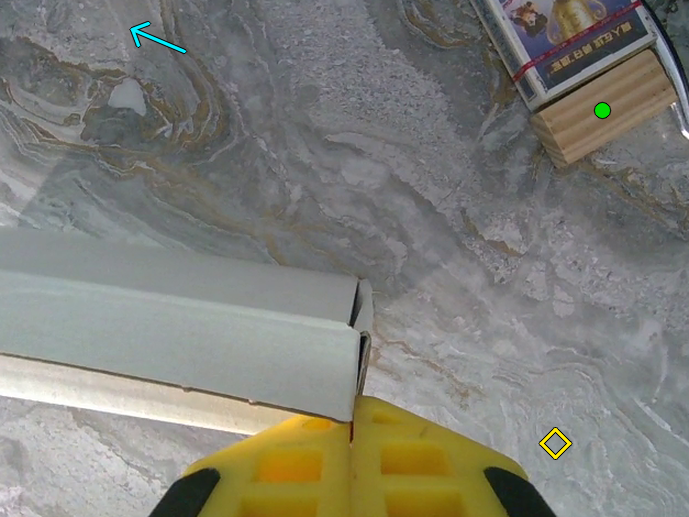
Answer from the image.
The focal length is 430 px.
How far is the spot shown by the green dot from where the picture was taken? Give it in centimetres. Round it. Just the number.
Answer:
20
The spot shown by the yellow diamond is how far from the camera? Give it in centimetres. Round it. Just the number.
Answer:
23
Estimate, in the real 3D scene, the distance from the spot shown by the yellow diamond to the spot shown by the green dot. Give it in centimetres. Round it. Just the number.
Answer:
17
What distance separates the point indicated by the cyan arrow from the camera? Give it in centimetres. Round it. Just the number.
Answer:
23
